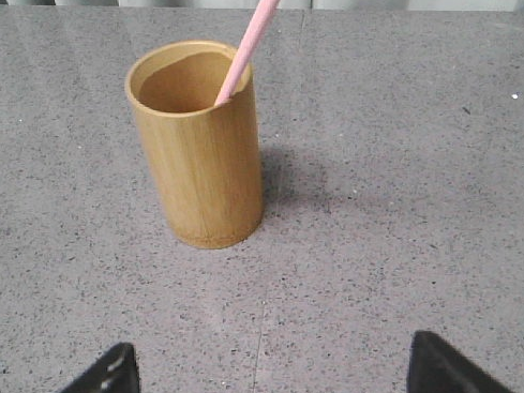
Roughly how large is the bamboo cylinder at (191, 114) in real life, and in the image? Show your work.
True size ≈ 14.7 cm
Edge pixels: (185, 42), (204, 248)
Size in the image = sqrt((204 - 185)^2 + (248 - 42)^2) = 207 px
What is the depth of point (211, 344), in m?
0.354
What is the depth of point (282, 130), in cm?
49.6
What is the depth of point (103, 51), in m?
0.596
